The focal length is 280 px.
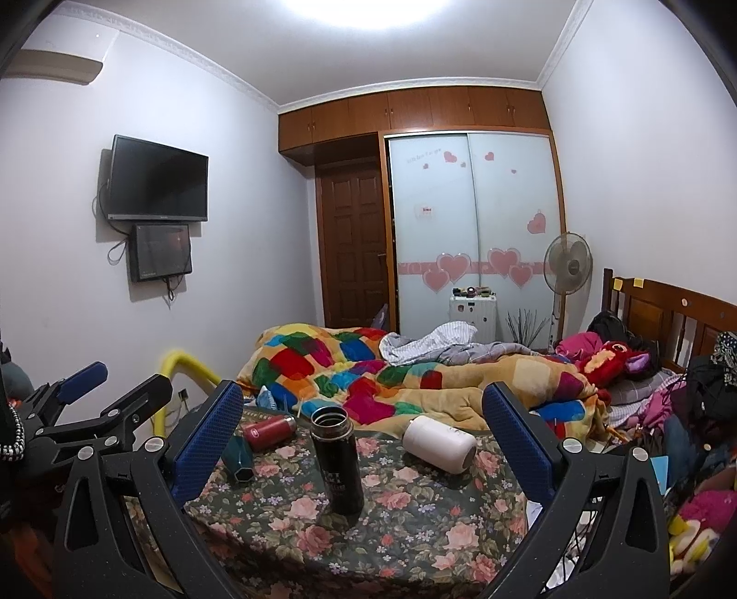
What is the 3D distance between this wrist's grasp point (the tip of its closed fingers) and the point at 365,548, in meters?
0.383

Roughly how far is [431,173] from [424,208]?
315mm

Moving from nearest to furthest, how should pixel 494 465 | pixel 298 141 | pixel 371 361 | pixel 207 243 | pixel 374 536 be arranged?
pixel 374 536 < pixel 494 465 < pixel 371 361 < pixel 207 243 < pixel 298 141

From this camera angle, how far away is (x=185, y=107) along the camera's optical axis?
4.101ft

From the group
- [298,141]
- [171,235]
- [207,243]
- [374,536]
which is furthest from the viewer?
[298,141]

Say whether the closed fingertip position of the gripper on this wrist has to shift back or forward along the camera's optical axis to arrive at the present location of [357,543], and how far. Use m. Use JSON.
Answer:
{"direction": "forward", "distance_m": 0.196}

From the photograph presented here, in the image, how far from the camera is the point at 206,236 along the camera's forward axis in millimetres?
1640

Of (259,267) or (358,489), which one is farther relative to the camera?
(259,267)

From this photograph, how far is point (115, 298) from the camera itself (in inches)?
39.43

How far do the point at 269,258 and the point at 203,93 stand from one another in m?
1.530

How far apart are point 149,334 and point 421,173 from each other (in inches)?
89.88

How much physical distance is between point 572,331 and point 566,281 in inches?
23.96

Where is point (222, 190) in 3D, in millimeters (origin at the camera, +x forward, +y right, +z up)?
(1749, -978, 818)

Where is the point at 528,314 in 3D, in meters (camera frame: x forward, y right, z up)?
(2.089, 1.415, -0.085)

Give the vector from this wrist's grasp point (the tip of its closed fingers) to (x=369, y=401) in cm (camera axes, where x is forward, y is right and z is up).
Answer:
(76.1, 3.1, -27.8)

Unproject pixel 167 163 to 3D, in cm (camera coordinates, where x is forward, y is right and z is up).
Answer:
(117.0, -105.9, 78.0)

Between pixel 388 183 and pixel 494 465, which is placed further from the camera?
pixel 388 183

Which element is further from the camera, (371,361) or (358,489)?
(371,361)

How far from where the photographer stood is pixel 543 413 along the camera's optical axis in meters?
0.651

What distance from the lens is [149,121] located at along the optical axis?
1016 millimetres

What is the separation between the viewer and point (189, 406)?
144.5 cm

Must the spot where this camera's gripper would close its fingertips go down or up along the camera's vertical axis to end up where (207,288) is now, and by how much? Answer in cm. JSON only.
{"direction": "up", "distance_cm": 14.5}

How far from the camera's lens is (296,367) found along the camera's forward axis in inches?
41.15

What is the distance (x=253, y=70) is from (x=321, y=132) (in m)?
0.920

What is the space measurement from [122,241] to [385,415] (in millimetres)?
1428

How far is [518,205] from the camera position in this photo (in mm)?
1984

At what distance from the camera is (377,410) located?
852 mm
